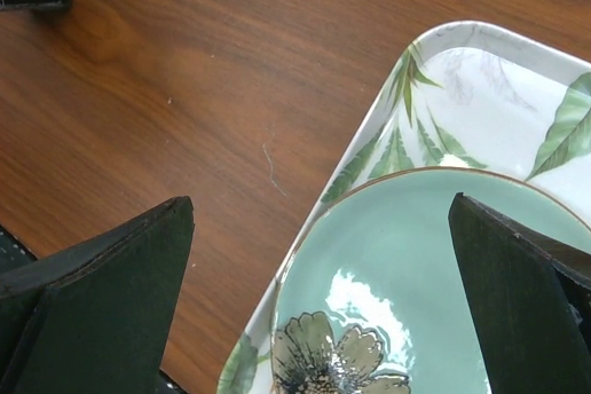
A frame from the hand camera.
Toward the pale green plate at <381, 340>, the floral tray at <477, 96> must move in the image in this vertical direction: down.
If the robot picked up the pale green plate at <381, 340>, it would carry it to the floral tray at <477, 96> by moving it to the right in the frame.
